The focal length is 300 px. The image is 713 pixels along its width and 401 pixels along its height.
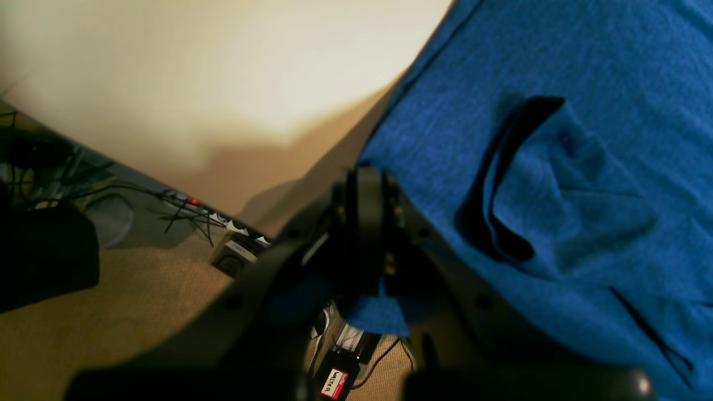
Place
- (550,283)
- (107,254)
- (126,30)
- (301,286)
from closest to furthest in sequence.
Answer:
1. (301,286)
2. (126,30)
3. (550,283)
4. (107,254)

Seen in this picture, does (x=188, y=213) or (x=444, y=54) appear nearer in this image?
(x=444, y=54)

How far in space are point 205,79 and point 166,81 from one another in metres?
0.015

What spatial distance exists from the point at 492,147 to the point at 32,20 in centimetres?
20.5

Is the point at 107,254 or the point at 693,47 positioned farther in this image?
the point at 107,254

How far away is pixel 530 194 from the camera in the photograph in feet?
0.516

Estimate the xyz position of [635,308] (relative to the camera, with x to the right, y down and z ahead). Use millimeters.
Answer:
(165, 63, 180)

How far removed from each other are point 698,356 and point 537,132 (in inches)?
7.23

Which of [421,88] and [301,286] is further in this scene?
[421,88]

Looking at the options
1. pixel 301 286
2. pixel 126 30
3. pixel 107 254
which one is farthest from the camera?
pixel 107 254

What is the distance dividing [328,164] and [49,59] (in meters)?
0.117

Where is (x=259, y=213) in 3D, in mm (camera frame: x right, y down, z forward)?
(-45, 4, 133)

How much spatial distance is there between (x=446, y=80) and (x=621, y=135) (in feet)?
0.363

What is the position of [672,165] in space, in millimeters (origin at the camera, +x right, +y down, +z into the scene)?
(184, -23, 176)

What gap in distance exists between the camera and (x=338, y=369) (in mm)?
819

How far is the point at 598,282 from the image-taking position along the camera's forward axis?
0.571 feet

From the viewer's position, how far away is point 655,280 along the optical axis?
17.5cm

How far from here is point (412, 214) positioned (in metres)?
0.094

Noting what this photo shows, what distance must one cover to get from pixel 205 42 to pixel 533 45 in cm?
15.8

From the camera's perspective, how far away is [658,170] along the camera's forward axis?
174 mm

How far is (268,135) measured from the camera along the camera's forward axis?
0.436 feet

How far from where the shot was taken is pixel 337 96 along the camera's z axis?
137 millimetres

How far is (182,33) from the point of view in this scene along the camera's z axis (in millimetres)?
126
